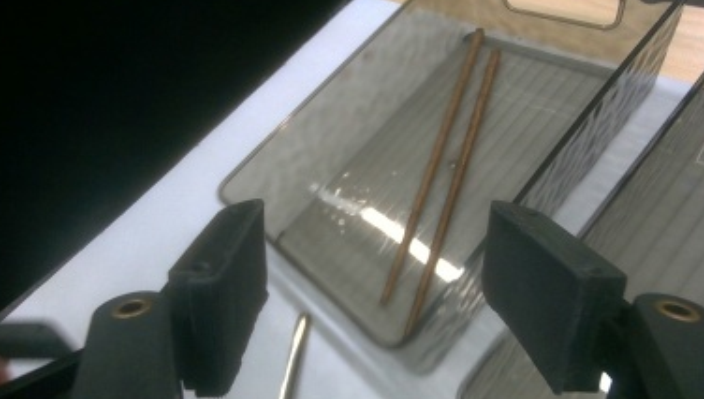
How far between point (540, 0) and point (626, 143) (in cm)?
12.2

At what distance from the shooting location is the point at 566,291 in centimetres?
7.0

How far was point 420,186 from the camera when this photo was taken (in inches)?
11.55

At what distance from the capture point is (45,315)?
0.35m

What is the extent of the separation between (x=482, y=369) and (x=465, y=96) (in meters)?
0.23

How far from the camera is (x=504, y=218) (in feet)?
0.29

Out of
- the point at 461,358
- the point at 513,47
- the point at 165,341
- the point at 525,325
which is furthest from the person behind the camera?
the point at 513,47

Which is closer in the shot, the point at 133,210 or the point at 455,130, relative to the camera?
the point at 455,130

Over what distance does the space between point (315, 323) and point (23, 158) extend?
380 millimetres

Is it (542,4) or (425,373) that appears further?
(542,4)

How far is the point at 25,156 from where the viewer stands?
0.42 meters

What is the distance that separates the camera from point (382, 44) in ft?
0.99

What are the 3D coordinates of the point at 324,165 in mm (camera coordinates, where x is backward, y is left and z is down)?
(-315, 21, -26)

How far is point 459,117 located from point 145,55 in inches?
14.05

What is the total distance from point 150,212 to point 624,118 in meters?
0.39

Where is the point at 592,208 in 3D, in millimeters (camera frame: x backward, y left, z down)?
(-250, -145, 6)

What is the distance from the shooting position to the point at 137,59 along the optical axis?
446 mm

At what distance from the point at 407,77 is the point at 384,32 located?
0.05 meters

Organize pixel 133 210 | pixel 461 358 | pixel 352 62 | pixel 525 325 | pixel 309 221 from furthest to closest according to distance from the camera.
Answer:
1. pixel 133 210
2. pixel 309 221
3. pixel 352 62
4. pixel 461 358
5. pixel 525 325

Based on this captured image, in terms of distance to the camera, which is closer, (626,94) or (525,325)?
(525,325)

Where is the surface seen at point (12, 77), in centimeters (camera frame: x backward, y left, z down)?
(-37.2, 32.2, -11.5)

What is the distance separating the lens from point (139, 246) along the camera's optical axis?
1.172ft

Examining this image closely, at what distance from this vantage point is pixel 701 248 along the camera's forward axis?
22.2 cm
